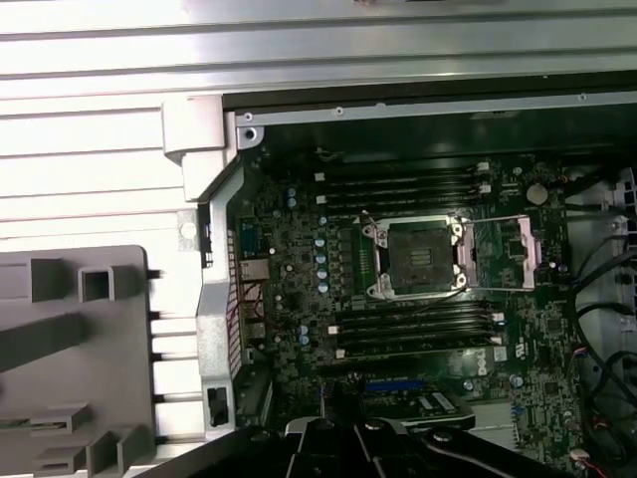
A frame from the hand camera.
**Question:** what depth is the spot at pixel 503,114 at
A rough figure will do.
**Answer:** In this image, the depth of the spot at pixel 503,114 is roughly 9 inches.

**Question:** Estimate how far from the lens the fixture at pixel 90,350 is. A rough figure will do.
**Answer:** In this image, the depth of the fixture at pixel 90,350 is roughly 15 inches.

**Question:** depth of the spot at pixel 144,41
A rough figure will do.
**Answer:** Seen from the camera, the spot at pixel 144,41 lies at a depth of 15 inches.

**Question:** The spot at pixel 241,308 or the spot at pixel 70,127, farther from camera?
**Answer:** Between the spot at pixel 241,308 and the spot at pixel 70,127, the object deeper in the scene is the spot at pixel 70,127.

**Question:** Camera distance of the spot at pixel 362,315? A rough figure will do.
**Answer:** The z-distance from the camera to the spot at pixel 362,315 is 14 inches.

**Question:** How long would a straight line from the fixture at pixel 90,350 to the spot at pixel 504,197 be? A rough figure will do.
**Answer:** The spot at pixel 504,197 lies at a distance from the fixture at pixel 90,350 of about 16 inches.

